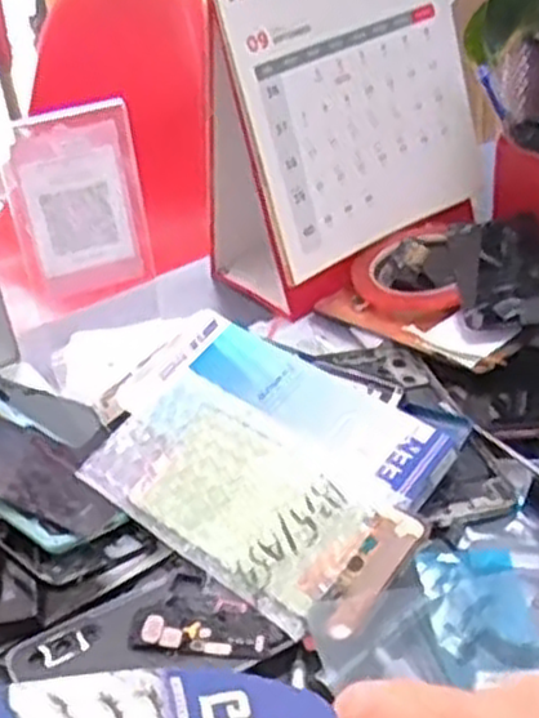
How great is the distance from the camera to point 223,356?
577 millimetres

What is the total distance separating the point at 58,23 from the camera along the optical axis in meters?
1.492

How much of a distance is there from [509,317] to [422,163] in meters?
0.181

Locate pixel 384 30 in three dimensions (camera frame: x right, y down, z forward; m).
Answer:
(0.084, -0.240, 0.705)

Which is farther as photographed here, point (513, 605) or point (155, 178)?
point (155, 178)

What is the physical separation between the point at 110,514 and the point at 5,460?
0.241 feet

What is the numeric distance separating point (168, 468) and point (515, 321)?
9.84 inches

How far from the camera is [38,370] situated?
660 mm

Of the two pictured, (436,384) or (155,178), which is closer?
(436,384)

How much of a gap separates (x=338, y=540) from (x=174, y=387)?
15.1 cm

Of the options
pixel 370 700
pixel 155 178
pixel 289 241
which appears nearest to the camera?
pixel 370 700

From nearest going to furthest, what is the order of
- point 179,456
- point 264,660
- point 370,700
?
point 370,700, point 264,660, point 179,456

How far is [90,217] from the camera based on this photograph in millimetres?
605

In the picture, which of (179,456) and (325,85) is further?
(325,85)

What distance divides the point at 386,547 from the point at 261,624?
71mm

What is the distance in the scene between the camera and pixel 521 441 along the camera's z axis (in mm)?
570

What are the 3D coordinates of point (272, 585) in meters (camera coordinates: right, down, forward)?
(0.002, 0.111, 0.465)

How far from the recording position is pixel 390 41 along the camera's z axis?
2.311 ft

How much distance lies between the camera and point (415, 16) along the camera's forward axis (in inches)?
28.15

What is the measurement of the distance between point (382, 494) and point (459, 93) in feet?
1.298

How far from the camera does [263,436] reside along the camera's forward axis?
52.6cm

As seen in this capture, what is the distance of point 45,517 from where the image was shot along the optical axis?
0.502 meters

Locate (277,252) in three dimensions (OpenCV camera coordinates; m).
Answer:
(0.006, -0.076, 0.681)
